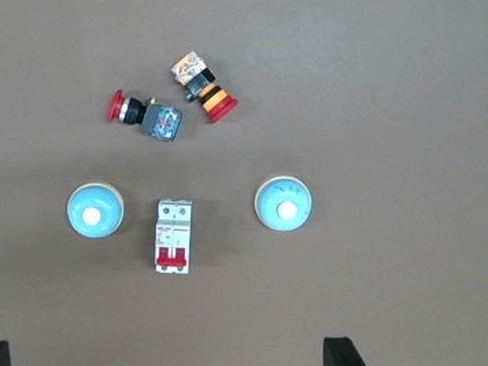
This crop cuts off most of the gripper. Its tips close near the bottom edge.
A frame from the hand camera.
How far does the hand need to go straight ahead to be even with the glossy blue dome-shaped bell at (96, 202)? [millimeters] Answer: Estimated 417 millimeters.
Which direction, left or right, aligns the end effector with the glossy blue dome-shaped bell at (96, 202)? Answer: Pretty sure it's left.
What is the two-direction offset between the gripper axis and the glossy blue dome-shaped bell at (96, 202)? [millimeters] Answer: Move 100 millimeters left and 39 millimeters down.
